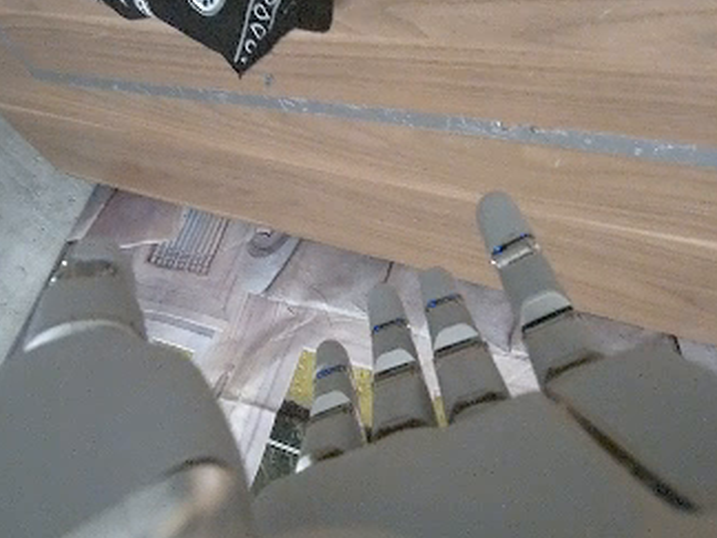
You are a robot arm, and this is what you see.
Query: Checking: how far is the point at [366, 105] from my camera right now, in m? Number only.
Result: 0.484
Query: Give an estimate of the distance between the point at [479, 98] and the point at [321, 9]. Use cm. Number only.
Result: 15.7
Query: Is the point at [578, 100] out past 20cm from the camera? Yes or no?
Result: yes
